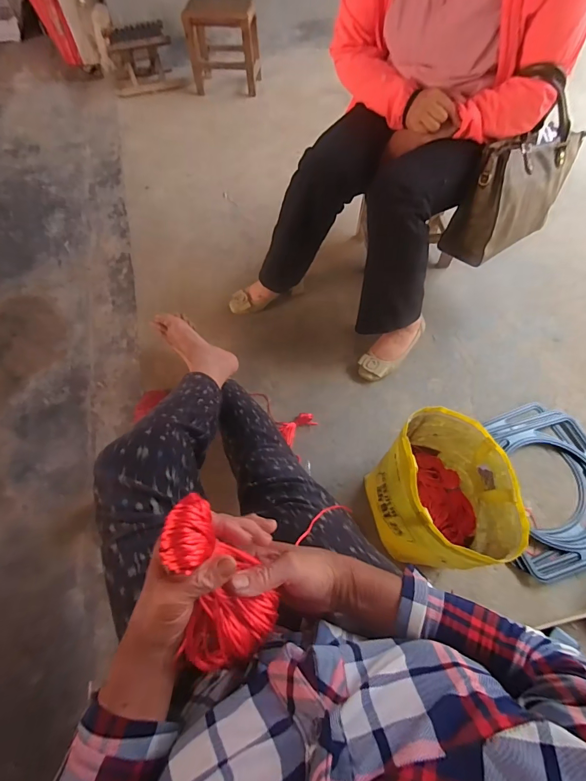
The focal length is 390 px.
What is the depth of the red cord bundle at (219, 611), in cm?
34.1
